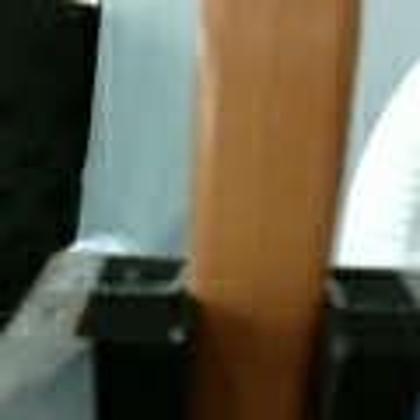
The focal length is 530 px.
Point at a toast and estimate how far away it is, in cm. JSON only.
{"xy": [271, 176], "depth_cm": 5.4}
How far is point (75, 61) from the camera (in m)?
0.64
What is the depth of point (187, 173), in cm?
42.4
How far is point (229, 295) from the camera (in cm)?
5.8
